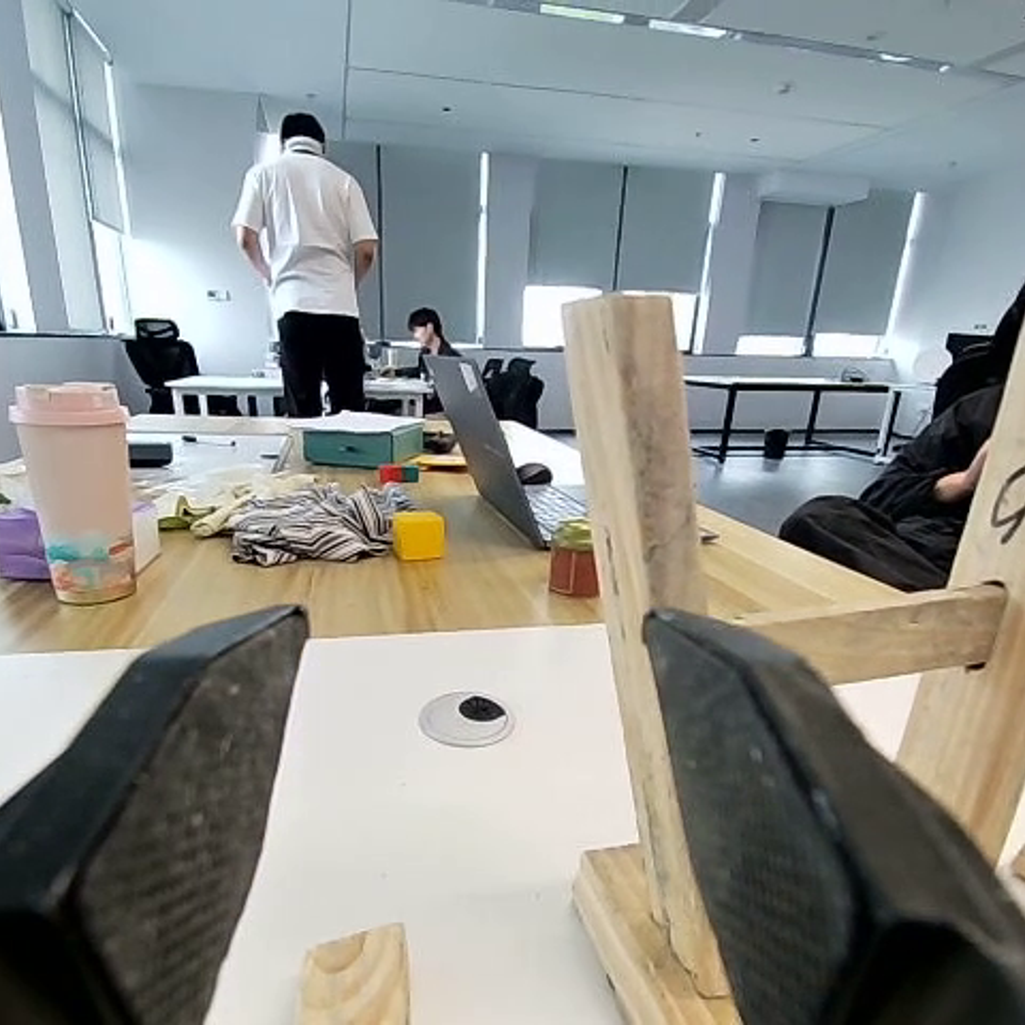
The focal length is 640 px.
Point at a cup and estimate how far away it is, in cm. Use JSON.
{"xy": [71, 426], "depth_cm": 47.9}
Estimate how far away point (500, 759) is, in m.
0.344
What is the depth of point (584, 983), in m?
0.223
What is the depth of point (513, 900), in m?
0.256
